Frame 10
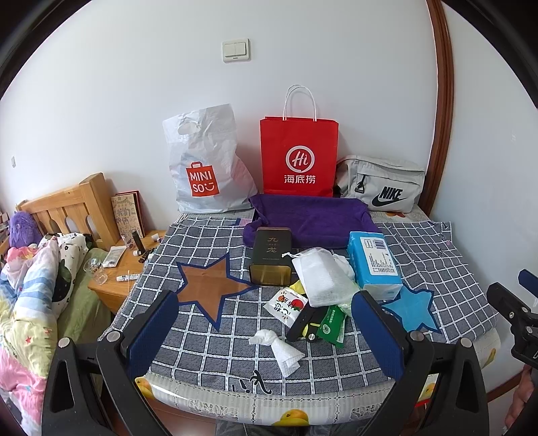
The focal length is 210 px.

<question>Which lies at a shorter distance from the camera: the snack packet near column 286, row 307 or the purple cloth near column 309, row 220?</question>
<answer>Should be the snack packet.</answer>
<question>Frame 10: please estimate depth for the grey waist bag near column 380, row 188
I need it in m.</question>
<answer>It's roughly 0.593 m from the lens.</answer>
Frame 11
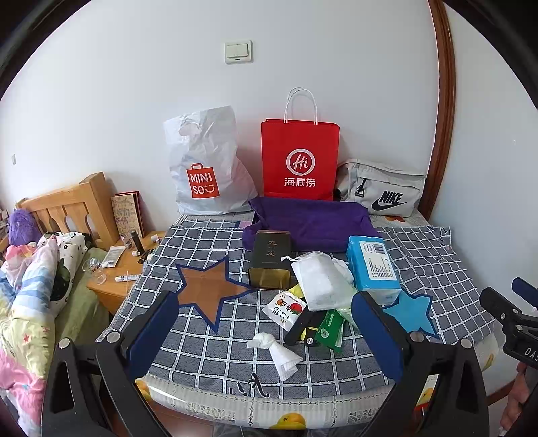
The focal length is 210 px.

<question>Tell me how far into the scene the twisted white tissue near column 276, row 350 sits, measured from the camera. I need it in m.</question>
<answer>Looks like 0.285 m.</answer>
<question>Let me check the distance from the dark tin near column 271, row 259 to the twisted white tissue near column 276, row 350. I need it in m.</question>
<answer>About 0.170 m, straight-line.</answer>
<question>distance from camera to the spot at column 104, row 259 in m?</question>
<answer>Maybe 0.693 m.</answer>
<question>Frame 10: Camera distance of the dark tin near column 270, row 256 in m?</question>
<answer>Close to 0.390 m.</answer>
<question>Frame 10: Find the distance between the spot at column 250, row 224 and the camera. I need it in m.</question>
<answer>The spot at column 250, row 224 sits about 0.506 m away.</answer>
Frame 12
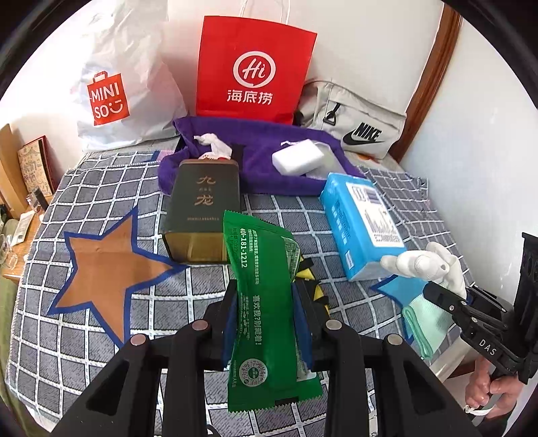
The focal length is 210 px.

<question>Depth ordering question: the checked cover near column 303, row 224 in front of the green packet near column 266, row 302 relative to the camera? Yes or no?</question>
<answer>no</answer>
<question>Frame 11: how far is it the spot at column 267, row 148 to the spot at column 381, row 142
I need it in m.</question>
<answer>About 0.444 m.</answer>
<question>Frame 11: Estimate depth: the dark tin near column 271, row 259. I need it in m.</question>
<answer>About 0.392 m.</answer>
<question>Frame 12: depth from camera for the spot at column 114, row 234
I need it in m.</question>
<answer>Estimated at 0.220 m.</answer>
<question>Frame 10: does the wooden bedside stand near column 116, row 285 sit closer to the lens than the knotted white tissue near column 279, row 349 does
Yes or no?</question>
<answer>no</answer>
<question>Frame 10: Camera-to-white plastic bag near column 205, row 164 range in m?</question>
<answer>Somewhere near 0.507 m.</answer>
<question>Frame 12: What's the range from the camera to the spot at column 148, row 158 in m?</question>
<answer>Looks like 0.321 m.</answer>
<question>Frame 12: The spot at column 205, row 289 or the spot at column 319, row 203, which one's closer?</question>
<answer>It's the spot at column 205, row 289.</answer>
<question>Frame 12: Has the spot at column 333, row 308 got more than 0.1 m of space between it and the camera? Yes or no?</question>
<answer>yes</answer>
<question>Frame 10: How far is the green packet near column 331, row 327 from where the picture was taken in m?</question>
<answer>Around 0.302 m.</answer>
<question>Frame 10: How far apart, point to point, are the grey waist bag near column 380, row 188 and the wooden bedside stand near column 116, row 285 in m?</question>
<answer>They're about 0.988 m apart.</answer>
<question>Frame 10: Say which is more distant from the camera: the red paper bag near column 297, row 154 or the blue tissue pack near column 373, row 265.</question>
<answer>Looks like the red paper bag.</answer>
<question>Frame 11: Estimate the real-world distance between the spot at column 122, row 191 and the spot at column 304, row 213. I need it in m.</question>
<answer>That's roughly 0.803 m.</answer>
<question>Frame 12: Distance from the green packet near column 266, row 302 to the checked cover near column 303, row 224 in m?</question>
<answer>They're about 0.204 m apart.</answer>
